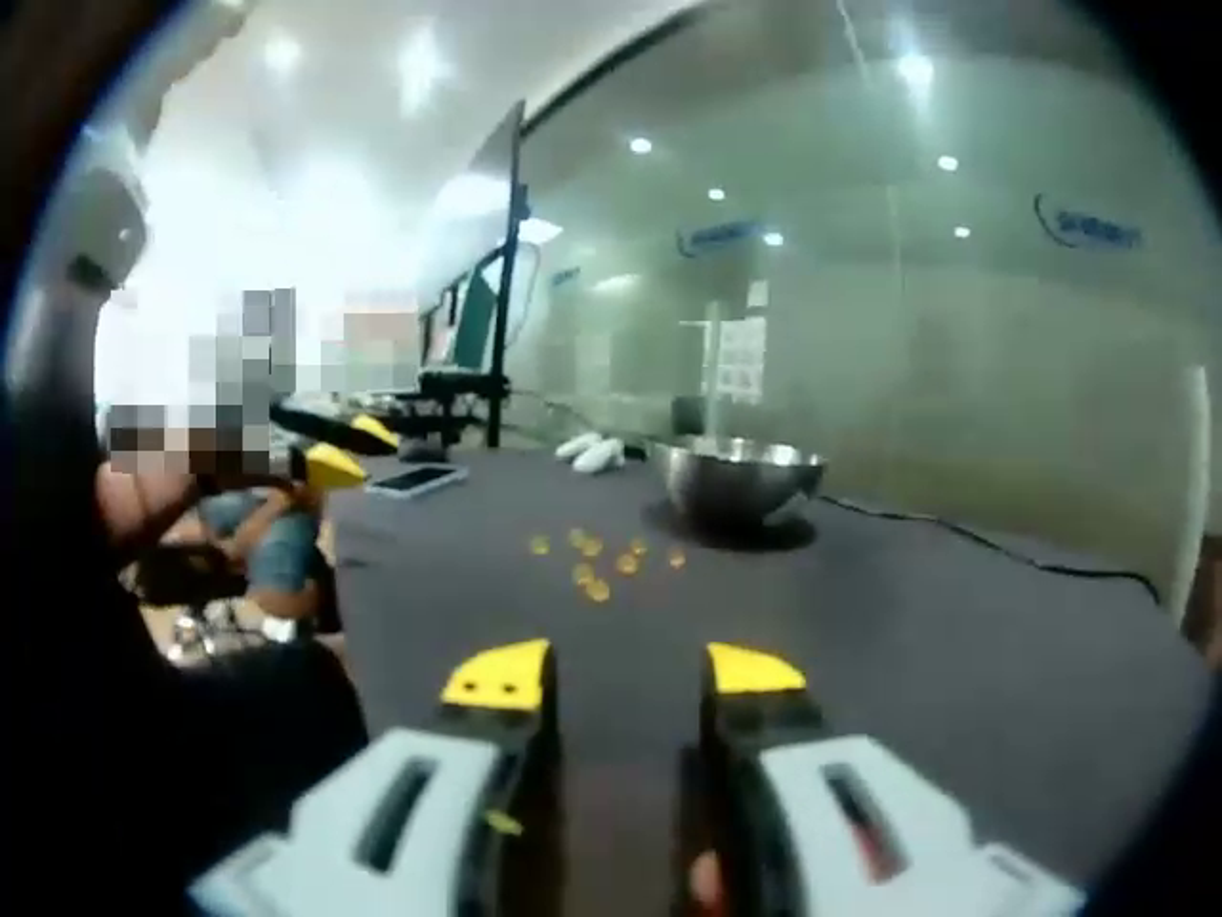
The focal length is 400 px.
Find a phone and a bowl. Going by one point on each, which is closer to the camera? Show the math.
Phone: pixel (415, 482), depth ≈ 49.0 cm
Bowl: pixel (741, 478), depth ≈ 34.5 cm
Compare the depths: 34.5 < 49.0
Closer: bowl
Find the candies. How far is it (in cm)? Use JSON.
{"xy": [592, 547], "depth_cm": 36.1}
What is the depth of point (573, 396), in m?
1.285
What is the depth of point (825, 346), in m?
0.656
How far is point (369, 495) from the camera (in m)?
0.429
